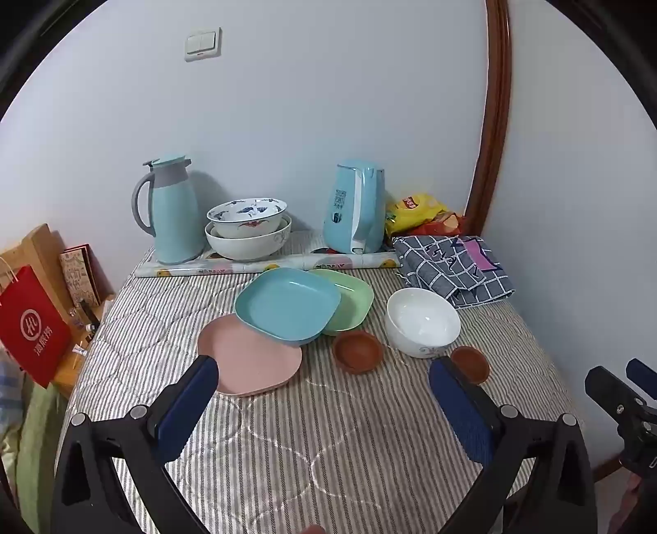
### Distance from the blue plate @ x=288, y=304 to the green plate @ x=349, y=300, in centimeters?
Straight line: 12.5 cm.

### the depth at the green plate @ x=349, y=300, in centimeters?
Somewhere near 46.6 cm.

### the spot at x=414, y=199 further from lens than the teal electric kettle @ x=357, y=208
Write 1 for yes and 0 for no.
1

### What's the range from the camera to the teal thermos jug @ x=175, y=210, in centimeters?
About 46.1 cm.

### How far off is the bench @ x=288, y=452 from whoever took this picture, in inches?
The camera is 9.8 in from the bench @ x=288, y=452.

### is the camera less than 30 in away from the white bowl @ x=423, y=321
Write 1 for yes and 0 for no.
1

